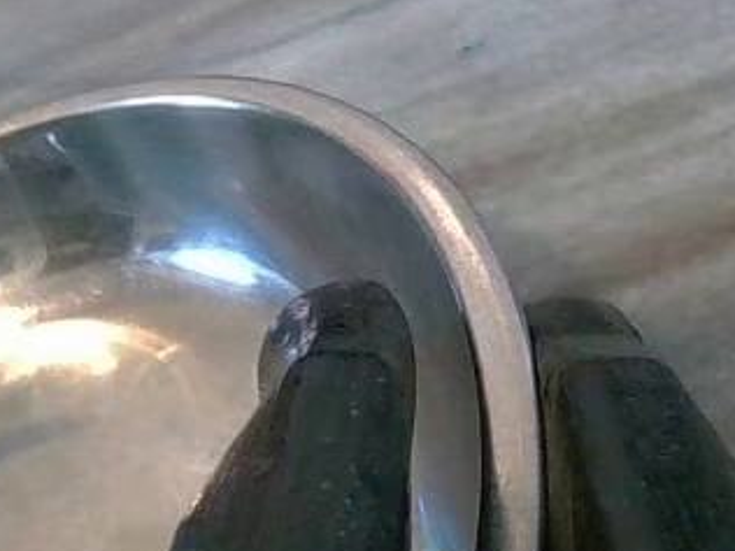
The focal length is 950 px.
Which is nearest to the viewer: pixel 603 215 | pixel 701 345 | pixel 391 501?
pixel 391 501

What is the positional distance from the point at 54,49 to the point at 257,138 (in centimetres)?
15.7

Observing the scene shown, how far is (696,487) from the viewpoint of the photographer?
0.07 metres

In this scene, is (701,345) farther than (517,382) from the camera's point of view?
Yes

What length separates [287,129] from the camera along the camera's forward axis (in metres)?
0.14

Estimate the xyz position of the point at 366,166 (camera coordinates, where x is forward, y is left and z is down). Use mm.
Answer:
(127, 0, -15)

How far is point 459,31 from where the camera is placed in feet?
0.59

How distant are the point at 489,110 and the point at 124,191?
0.218ft

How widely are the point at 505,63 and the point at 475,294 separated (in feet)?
0.25

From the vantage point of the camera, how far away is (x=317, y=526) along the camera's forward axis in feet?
0.21

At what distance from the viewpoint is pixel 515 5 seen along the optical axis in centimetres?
17.7

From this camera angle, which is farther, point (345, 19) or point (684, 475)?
point (345, 19)

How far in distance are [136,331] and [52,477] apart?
27 millimetres

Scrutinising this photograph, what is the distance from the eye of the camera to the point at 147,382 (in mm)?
151

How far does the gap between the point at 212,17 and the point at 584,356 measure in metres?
0.18

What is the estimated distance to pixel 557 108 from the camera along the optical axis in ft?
0.49

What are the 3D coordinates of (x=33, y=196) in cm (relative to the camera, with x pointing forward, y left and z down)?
(17.8, 6.2, -1.5)

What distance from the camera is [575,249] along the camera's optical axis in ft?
0.41

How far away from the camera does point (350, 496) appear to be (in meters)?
0.07

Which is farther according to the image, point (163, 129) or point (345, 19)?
point (345, 19)

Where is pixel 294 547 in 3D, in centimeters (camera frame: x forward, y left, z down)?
(6.2, 0.5, 1.8)

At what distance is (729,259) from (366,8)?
112 millimetres

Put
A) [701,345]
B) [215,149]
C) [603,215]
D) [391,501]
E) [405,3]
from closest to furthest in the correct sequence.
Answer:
[391,501], [701,345], [603,215], [215,149], [405,3]
